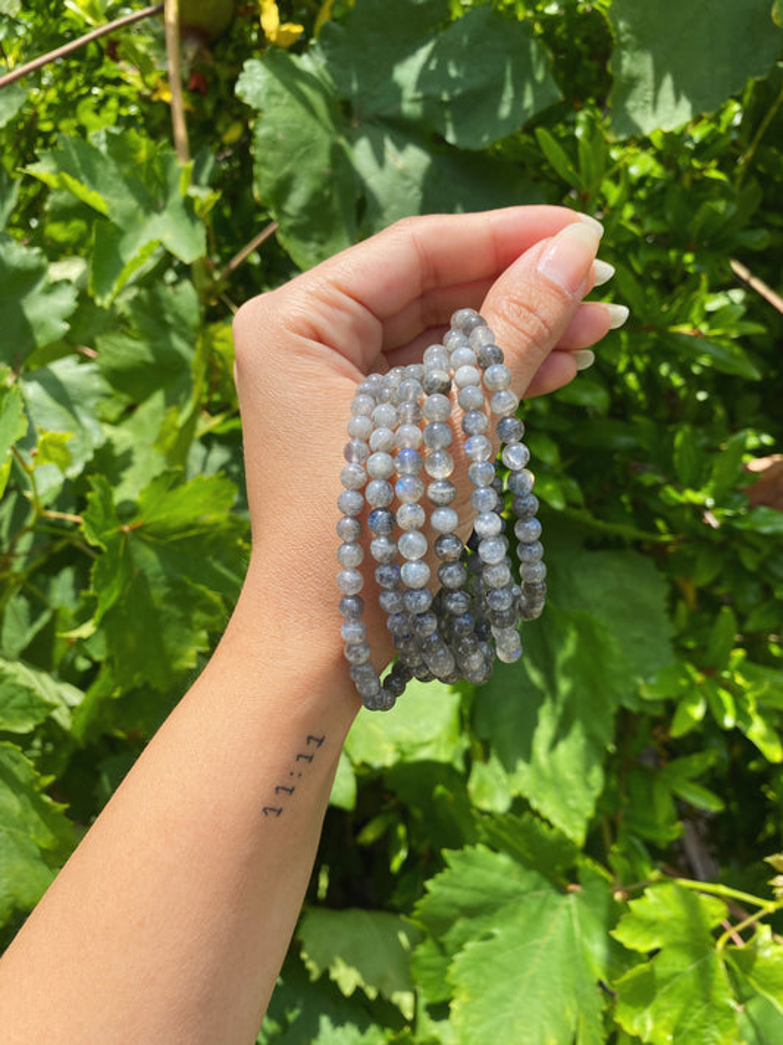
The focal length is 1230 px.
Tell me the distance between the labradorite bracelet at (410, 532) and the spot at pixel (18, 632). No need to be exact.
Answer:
approximately 20 cm
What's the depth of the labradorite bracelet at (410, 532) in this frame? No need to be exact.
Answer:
approximately 28 cm
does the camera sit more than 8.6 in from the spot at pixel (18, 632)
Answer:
yes
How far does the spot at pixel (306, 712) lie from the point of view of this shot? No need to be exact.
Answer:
approximately 29 cm
